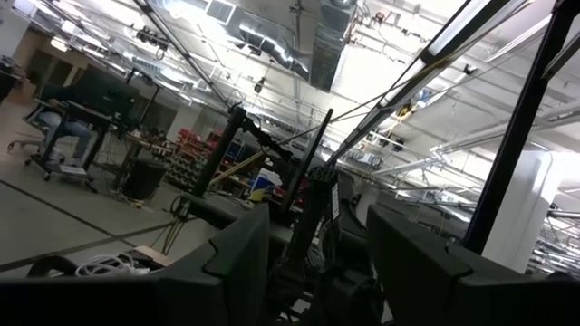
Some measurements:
Q1. Depth estimate for the spot at pixel (265, 259), please. Give it in meters. Format: JSON
A1. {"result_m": 0.094}

Q2. Depth estimate for the spot at pixel (132, 282), please. Give it in meters. Format: JSON
A2. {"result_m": 0.035}

Q3. Depth estimate for the spot at pixel (398, 255), please. Give it in meters. Format: JSON
A3. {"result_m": 0.081}

Q4. Depth estimate for the spot at pixel (252, 297), please. Give it in meters. Format: JSON
A4. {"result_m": 0.080}

Q5. Depth estimate for the spot at pixel (411, 255), please. Give it in meters. Format: JSON
A5. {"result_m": 0.074}

